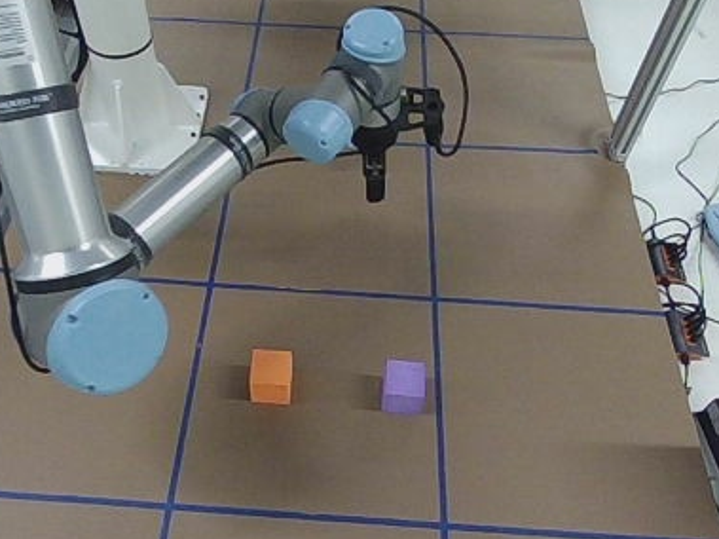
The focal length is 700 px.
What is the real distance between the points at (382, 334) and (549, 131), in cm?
64.7
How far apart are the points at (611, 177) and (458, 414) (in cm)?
64.0
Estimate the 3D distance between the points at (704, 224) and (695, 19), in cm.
47.0
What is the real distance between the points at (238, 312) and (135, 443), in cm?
28.5
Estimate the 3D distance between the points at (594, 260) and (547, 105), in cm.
44.7
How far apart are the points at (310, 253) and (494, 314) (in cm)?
34.7
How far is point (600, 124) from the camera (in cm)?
150.1
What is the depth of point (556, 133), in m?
1.49
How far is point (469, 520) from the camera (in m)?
1.01
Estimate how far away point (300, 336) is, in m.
1.19
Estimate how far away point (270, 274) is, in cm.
126.7
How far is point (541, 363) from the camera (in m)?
1.16
